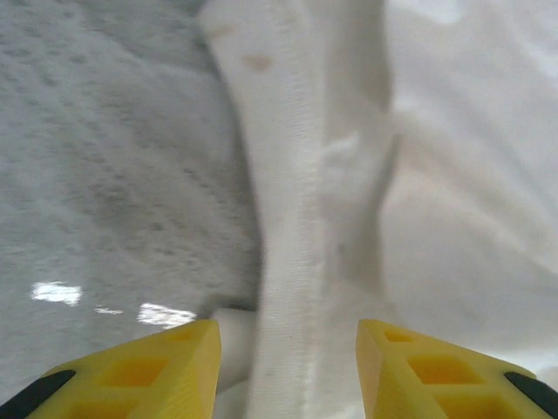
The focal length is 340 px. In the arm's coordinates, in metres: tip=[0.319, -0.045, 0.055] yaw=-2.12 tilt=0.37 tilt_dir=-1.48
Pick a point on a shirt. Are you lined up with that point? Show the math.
Shirt: pixel (288, 219)
Where the gripper would land: (256, 278)
Error right in the image ~ 0.013 m
Error up in the image ~ 0.022 m
Image right, in the arm's axes = (cos(yaw), sin(yaw)) = (cos(-2.12), sin(-2.12)) = (-0.522, -0.853)
Image up, in the arm's axes = (-sin(yaw), cos(yaw)) = (0.853, -0.522)
Move = error right * image right + error up * image up = 0.013 * (-0.522, -0.853) + 0.022 * (0.853, -0.522) = (0.012, -0.023) m
New position = tip + move = (0.319, -0.045) + (0.012, -0.023) = (0.331, -0.068) m
Distance to move = sqrt(0.012**2 + (-0.023)**2) = 0.026 m
Lined up (within 0.02 m)? 0.026 >= 0.02, so no
